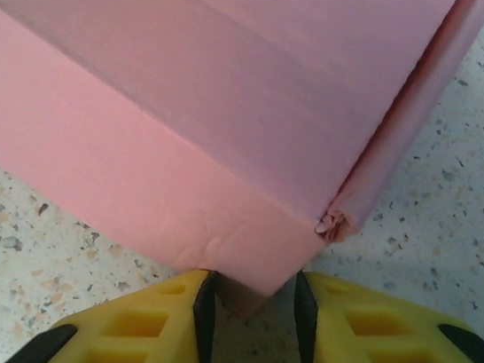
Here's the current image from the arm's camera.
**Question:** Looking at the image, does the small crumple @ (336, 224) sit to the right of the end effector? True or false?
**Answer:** true

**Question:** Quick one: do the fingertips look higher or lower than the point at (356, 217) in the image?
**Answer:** lower

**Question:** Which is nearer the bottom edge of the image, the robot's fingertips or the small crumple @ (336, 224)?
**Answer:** the robot's fingertips

